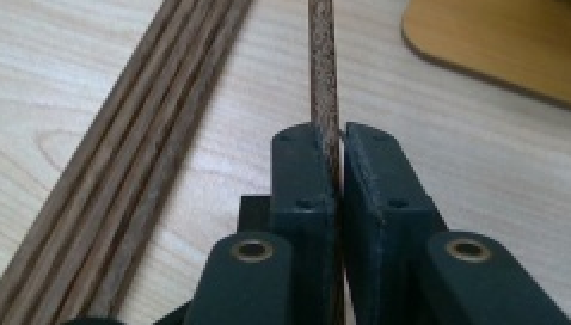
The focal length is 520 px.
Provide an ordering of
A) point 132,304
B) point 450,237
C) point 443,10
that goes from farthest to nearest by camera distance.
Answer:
point 443,10 > point 132,304 > point 450,237

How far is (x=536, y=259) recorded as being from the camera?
13.6 centimetres

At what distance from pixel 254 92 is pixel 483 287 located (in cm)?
11.1

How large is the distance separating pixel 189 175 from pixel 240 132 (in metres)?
0.020

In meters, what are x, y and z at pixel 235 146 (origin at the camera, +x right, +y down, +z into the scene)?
(-0.015, -0.005, 0.156)

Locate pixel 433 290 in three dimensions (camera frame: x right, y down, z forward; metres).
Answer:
(0.019, 0.017, 0.068)

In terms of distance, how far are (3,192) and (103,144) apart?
0.034 m

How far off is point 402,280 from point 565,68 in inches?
4.29

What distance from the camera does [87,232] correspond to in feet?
0.481

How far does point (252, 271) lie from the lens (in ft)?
0.220

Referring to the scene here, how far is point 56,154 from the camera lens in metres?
0.160

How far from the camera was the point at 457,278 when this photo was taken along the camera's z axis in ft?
0.214

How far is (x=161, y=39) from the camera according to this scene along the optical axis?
0.169 m

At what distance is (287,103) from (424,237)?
0.090 m

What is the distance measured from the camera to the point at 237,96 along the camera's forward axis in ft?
0.531

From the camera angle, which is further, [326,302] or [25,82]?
[25,82]

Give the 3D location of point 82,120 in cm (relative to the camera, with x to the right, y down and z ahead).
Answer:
(-6.4, -1.3, 16.4)

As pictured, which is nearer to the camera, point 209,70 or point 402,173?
point 402,173

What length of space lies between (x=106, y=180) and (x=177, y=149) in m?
0.022

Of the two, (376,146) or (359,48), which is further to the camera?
(359,48)

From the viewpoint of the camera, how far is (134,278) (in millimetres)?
144

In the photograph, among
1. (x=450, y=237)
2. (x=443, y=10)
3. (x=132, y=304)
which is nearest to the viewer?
(x=450, y=237)

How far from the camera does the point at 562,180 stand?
14.3 centimetres
